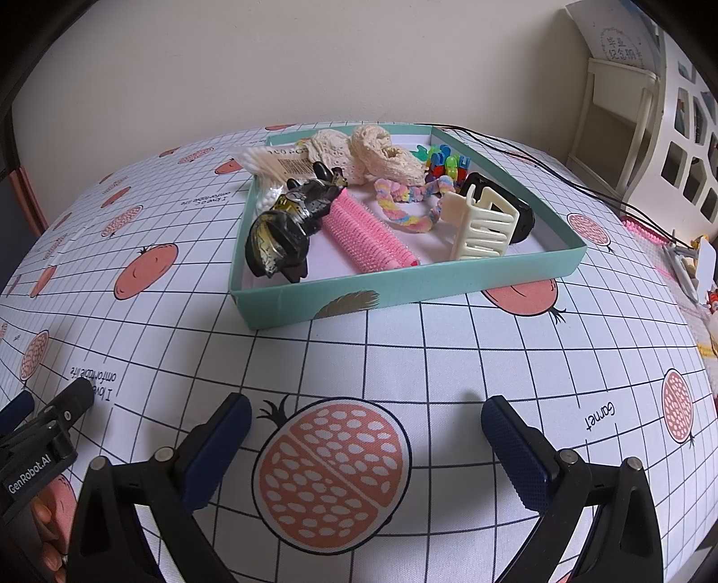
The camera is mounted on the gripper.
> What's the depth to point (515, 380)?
Roughly 12.0 centimeters from the viewpoint.
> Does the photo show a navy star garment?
no
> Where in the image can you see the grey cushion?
I don't see the grey cushion anywhere in the frame.
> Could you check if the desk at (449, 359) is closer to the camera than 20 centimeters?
yes
